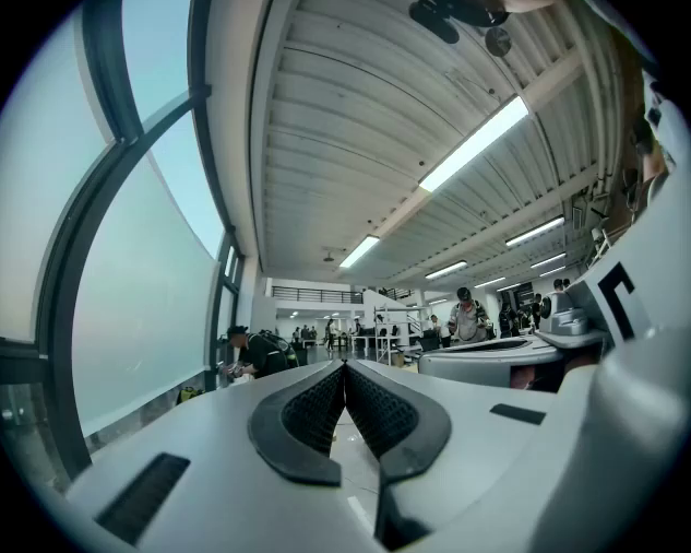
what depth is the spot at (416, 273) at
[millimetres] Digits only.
4257
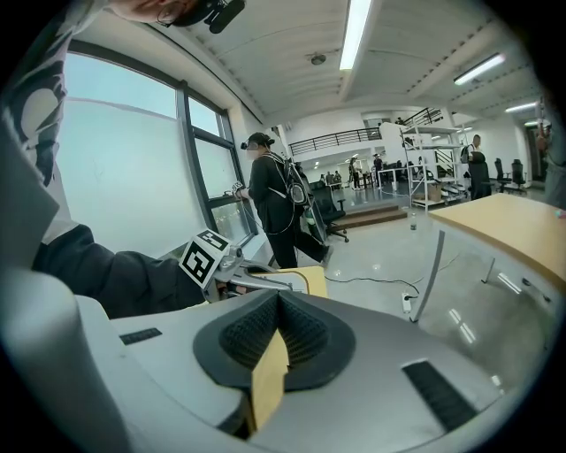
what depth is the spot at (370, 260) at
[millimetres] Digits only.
1373
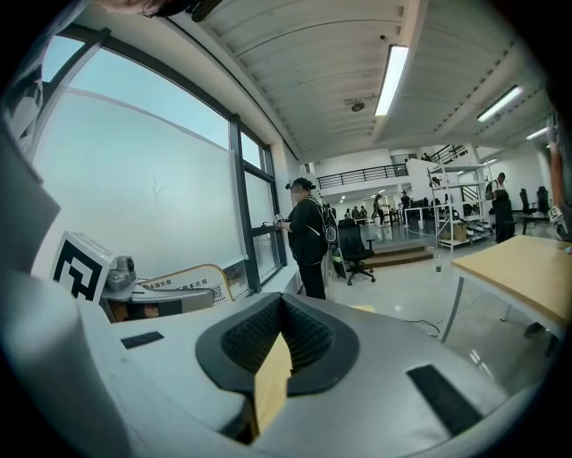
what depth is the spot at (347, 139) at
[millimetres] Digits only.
2641
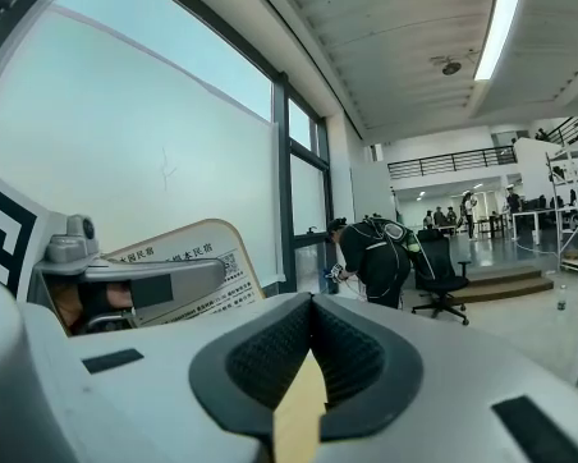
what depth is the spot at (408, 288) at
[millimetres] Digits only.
2385
